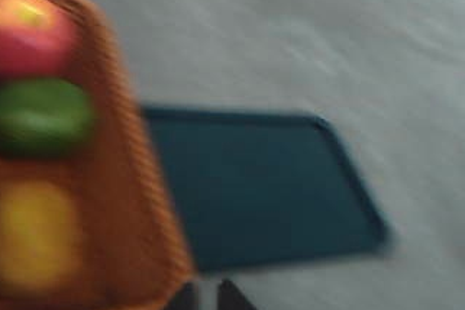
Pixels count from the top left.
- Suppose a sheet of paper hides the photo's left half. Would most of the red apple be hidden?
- Yes
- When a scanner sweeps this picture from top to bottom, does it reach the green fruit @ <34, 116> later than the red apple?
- Yes
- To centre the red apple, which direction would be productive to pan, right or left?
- Left
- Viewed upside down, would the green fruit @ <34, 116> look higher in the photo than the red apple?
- Yes
